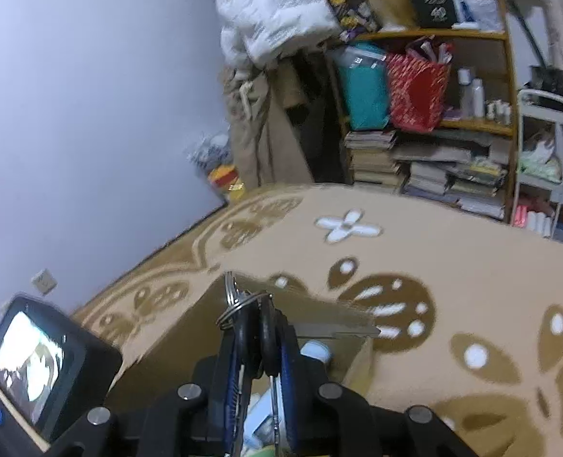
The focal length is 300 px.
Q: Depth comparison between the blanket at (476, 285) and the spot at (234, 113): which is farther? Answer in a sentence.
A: That's the spot at (234, 113).
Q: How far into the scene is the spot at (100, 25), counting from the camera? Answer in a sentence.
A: Its depth is about 0.869 m.
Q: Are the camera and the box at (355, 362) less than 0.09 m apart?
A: No
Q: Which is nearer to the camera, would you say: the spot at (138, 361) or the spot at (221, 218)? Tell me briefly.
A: The spot at (138, 361), it seems.
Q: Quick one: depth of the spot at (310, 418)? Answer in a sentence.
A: The depth is 0.067 m.
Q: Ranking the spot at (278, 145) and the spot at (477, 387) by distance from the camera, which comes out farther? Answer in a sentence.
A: My answer is the spot at (278, 145).
